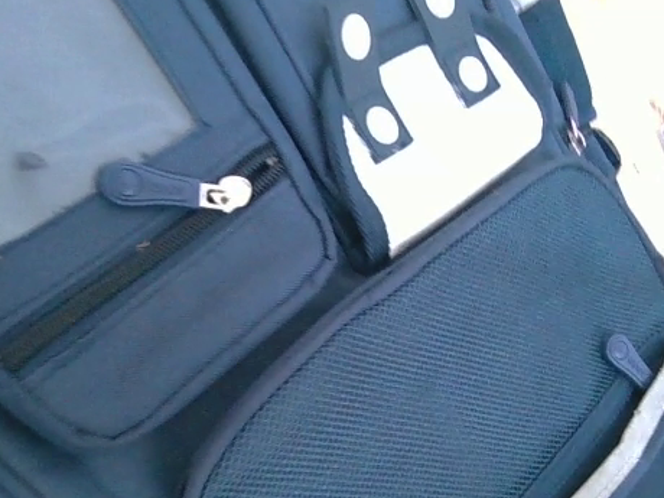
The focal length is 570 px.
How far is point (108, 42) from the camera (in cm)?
18.7
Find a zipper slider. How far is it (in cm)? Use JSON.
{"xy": [124, 182], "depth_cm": 17.9}
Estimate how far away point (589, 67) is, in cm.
39.7
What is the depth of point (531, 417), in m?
0.236
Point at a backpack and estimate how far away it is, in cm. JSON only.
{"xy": [279, 286], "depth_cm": 19.7}
